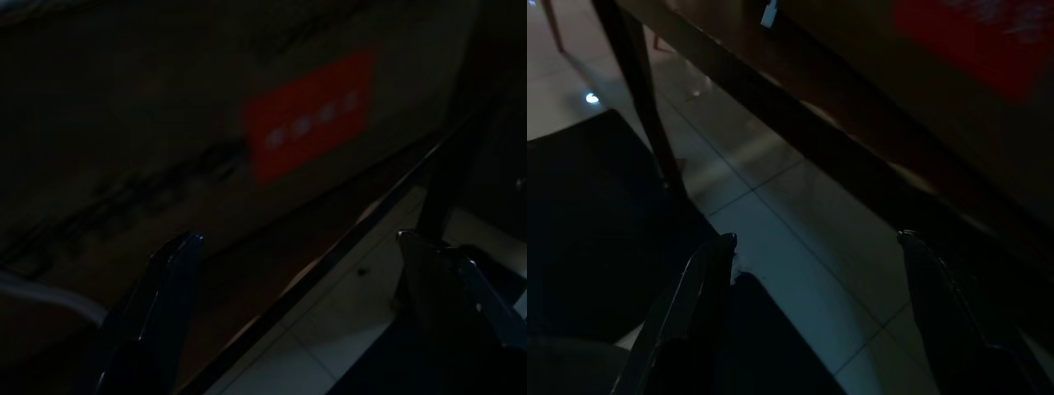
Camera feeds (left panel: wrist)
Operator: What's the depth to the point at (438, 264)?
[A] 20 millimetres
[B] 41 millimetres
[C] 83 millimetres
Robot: [C]
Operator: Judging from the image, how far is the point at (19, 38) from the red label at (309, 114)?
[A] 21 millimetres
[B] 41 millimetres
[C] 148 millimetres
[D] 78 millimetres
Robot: [C]
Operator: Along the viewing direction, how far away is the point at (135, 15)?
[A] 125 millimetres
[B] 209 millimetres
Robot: [A]
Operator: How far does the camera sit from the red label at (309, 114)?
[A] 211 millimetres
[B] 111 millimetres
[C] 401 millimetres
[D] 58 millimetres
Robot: [A]
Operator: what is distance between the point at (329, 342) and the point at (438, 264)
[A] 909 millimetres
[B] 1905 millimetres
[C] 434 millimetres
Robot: [A]
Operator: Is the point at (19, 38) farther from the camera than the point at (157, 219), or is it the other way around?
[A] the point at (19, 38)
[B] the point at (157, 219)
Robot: [B]
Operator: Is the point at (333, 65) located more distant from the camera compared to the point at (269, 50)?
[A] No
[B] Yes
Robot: [B]
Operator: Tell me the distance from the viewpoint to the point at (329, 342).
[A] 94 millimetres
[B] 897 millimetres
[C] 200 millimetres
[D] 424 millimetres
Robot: [B]
